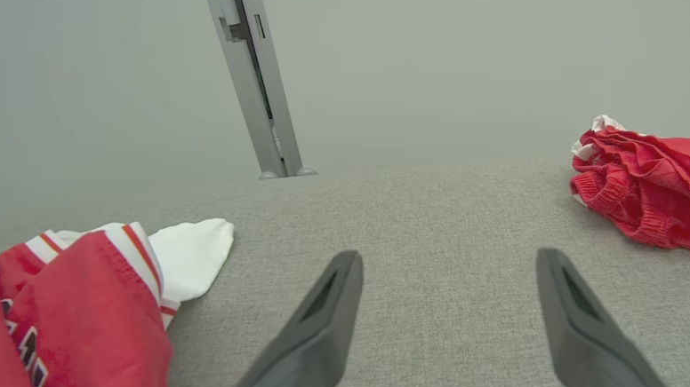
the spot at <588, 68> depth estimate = 71 centimetres
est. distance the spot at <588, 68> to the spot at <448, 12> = 26 centimetres
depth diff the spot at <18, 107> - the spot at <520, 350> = 63 centimetres
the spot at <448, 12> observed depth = 70 centimetres
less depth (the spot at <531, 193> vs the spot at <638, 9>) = the spot at <531, 193>
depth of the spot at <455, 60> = 73 centimetres
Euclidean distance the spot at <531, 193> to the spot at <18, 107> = 86 centimetres
